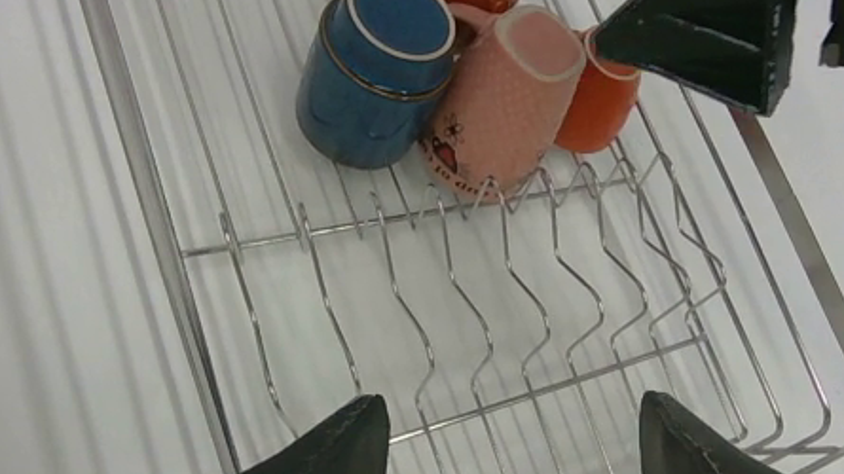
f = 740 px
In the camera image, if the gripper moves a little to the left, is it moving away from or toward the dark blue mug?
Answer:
Toward
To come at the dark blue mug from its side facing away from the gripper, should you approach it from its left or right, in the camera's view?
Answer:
Left
